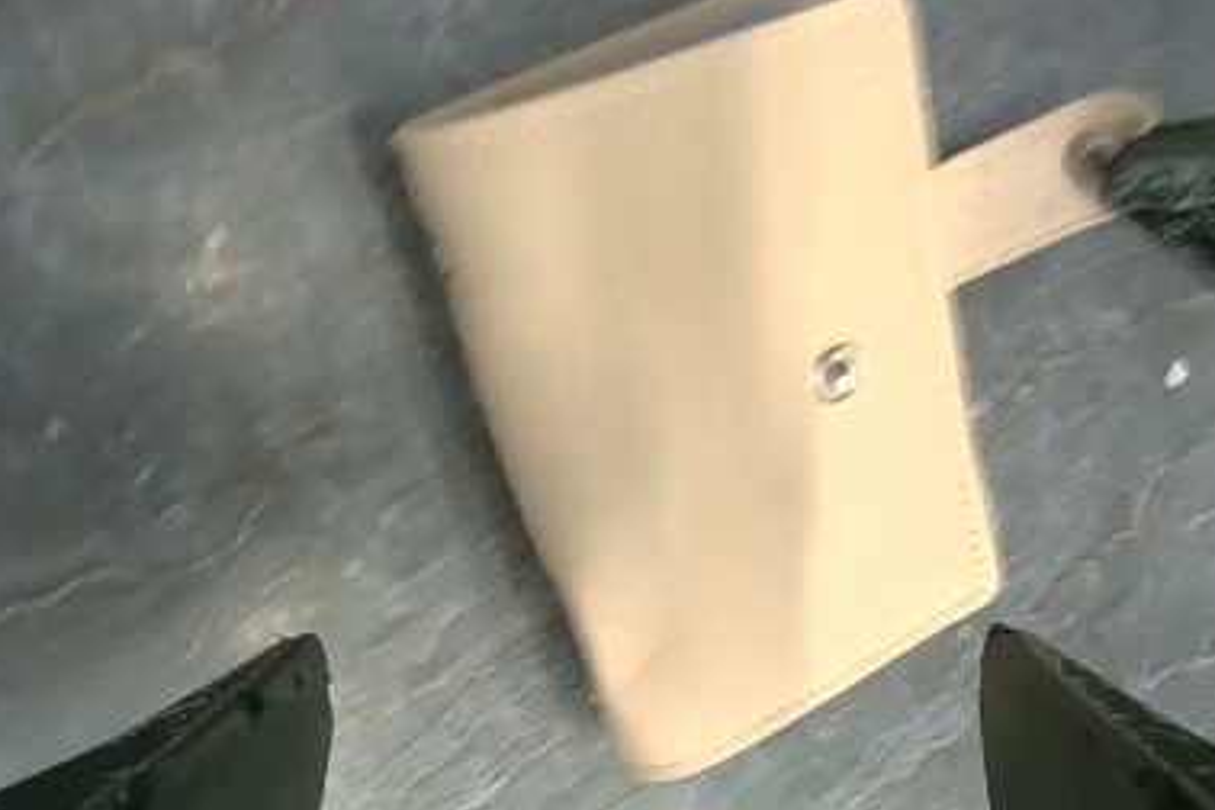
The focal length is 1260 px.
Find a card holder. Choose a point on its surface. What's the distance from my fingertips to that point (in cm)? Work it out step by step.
Where the fingertips would meet: at (651, 675), depth ≈ 14.9 cm
Card holder: at (702, 233), depth ≈ 17.3 cm
Forward = object depth - fingertip depth = 17.3 - 14.9 = 2.4 cm
Right of the fingertips ≈ 0.7 cm
Down from the fingertips ≈ -5.8 cm
Total distance = sqrt(forward^2 + right^2 + down^2) = sqrt(2.4^2 + 0.7^2 + (-5.8)^2) = 6.3 cm
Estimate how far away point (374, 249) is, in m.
0.167
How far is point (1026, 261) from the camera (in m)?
0.243
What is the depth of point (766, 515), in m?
0.194
